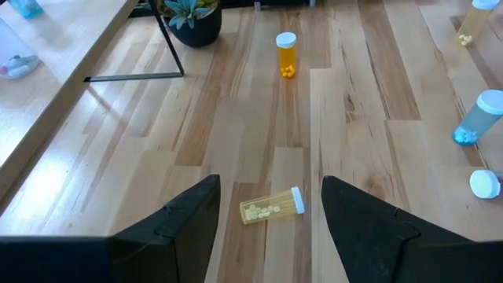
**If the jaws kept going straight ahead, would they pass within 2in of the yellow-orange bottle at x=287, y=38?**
No

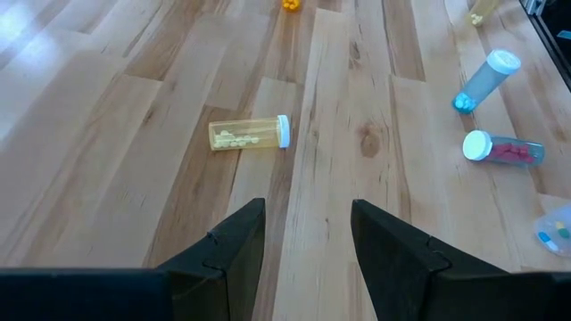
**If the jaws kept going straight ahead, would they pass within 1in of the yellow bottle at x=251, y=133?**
No

